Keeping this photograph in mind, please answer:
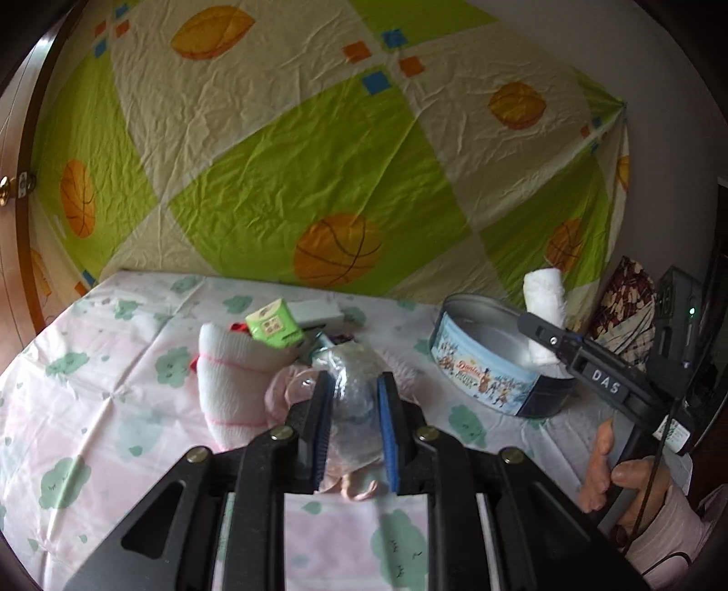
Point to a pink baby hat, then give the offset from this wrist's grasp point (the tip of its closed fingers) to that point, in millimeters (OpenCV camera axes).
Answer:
(284,395), offset (-58, 34, 83)

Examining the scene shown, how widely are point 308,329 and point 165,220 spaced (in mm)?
318

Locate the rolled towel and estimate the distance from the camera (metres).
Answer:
[543,300], 0.190 metres

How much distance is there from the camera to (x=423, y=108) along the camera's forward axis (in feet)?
1.17

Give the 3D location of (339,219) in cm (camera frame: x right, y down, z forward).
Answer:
(-2.6, -14.7, 43.0)

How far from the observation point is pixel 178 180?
13.68 inches

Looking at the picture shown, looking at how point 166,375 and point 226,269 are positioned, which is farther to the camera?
point 226,269

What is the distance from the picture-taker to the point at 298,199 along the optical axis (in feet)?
1.32

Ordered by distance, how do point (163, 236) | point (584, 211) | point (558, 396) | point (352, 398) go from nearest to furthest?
1. point (352, 398)
2. point (558, 396)
3. point (163, 236)
4. point (584, 211)

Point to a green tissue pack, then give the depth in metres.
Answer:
(273, 324), 0.291 metres

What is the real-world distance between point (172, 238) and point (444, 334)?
0.47 meters

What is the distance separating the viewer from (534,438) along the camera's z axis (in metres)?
0.27

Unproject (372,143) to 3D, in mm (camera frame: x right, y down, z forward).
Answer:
(26, -261, 377)

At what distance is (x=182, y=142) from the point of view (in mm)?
317

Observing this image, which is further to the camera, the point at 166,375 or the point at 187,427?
the point at 166,375

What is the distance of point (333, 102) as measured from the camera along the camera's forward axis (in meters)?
0.33

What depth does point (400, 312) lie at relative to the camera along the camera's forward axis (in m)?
0.51

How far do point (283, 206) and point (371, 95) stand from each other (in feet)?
0.75

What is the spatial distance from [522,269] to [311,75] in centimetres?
58.9

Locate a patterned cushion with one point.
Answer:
(628, 308)

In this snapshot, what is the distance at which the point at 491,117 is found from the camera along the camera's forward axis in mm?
371

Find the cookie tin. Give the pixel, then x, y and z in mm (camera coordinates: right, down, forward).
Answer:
(482, 368), at (156, 71, 311)
